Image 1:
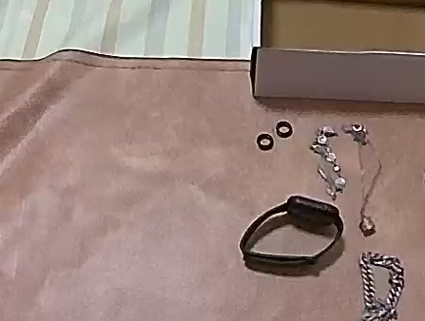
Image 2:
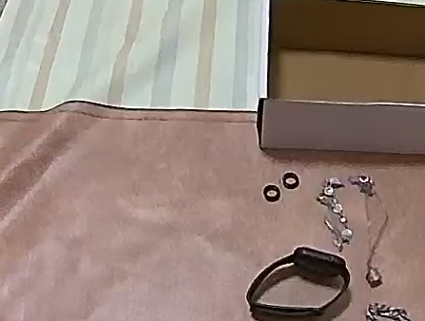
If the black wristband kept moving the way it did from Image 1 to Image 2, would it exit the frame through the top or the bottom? The bottom.
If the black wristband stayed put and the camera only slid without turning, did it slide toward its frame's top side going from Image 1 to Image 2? Yes.
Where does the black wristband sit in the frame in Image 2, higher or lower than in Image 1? Lower.
